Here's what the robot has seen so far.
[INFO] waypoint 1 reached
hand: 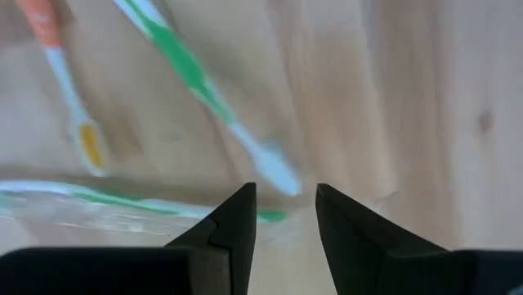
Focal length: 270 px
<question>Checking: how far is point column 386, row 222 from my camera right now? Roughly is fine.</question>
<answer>~3 inches</answer>
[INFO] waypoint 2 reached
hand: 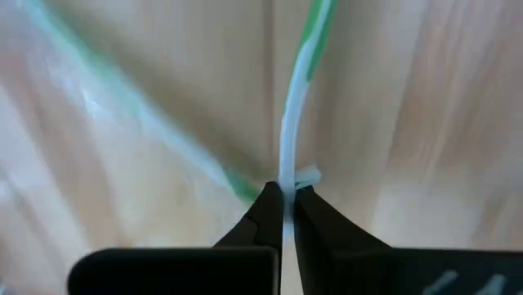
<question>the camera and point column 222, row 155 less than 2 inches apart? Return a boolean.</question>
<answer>false</answer>
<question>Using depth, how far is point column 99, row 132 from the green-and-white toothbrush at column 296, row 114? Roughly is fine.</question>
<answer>~4 inches</answer>
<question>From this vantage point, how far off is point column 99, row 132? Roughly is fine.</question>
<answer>~5 inches</answer>
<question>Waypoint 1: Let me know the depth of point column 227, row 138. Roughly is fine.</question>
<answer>~6 inches</answer>
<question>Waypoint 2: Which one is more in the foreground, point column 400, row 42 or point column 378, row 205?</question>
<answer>point column 400, row 42</answer>
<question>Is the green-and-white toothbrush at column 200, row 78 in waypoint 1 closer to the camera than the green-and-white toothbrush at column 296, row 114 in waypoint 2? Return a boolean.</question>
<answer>false</answer>
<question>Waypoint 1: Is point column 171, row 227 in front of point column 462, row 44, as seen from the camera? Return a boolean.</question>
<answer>false</answer>
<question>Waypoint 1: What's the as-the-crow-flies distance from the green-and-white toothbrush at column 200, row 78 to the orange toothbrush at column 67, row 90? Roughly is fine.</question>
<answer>~3 inches</answer>
